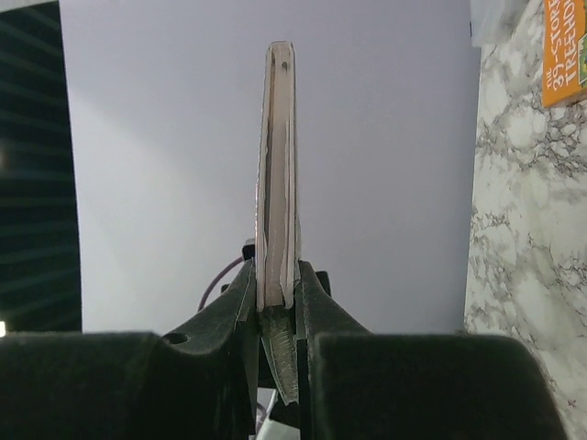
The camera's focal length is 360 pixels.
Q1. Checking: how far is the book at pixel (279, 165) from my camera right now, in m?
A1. 0.133 m

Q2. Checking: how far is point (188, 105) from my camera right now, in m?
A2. 0.801 m

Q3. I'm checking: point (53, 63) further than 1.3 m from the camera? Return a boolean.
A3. true

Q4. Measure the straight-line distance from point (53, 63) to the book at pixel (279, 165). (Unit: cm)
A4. 276.1 cm

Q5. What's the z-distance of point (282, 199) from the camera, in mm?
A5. 128 mm

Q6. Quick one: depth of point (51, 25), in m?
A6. 2.197 m

